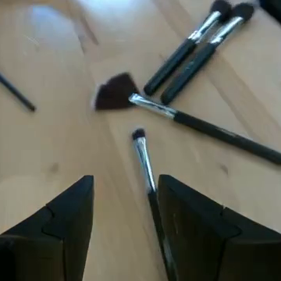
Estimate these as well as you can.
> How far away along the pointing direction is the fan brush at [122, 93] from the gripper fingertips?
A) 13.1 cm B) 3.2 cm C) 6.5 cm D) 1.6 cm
A)
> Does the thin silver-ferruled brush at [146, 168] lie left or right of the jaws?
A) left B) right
B)
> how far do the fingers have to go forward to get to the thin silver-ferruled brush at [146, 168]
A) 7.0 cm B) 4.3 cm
A)
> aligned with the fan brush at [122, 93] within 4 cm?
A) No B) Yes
B)
